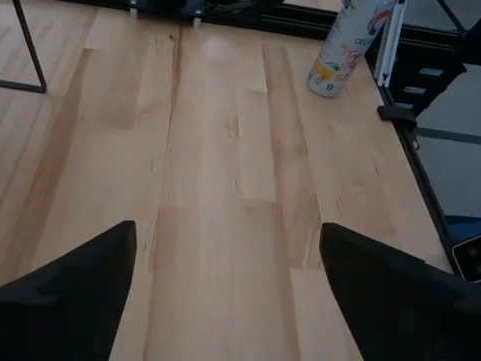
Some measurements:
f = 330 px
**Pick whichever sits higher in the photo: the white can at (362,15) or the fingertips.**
The white can at (362,15)

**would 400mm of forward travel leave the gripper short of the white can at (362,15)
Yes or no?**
No

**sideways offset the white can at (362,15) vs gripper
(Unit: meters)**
Right by 0.178m

